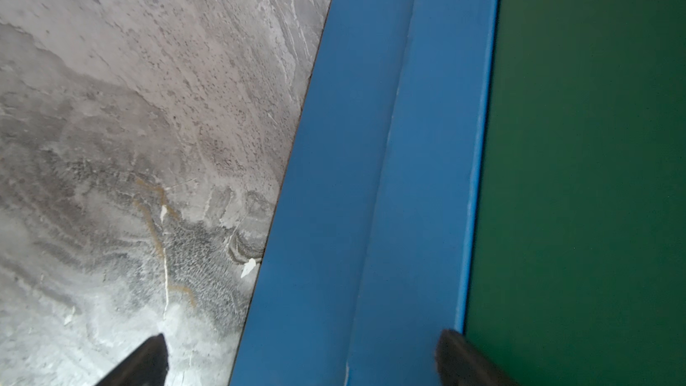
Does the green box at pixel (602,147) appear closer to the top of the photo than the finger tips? Yes.
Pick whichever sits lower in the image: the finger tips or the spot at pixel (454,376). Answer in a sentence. The spot at pixel (454,376) is lower in the image.
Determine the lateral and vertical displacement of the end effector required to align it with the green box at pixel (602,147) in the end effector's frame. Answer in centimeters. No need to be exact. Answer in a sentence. The in-plane displacement from the gripper axis to the green box at pixel (602,147) amounts to 10 cm right and 6 cm up.
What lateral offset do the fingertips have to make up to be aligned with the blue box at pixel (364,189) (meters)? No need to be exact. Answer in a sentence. Measured left/right from the fingertips, the blue box at pixel (364,189) sits 0.03 m right.
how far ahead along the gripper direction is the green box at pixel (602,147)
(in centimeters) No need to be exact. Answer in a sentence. Depth-wise, along the approach, the green box at pixel (602,147) lies in front of the fingers by 2 cm.
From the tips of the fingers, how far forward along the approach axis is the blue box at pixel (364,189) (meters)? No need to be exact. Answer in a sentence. The blue box at pixel (364,189) lies ahead of the gripper tips, along the gripper axis, by 0.06 m.
